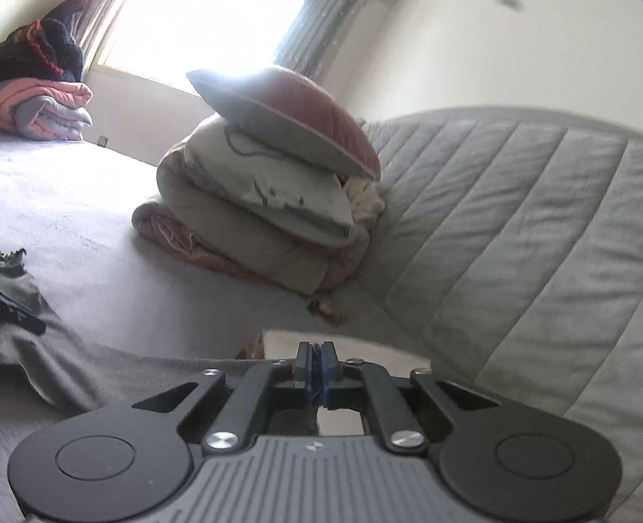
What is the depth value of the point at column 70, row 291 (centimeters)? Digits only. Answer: 33.0
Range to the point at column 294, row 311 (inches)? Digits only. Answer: 24.7
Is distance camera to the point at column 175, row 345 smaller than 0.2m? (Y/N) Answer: N
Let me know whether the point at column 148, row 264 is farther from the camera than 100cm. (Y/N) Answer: N
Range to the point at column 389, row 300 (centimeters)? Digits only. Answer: 62.6
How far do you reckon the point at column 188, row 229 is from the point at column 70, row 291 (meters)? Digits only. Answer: 0.316
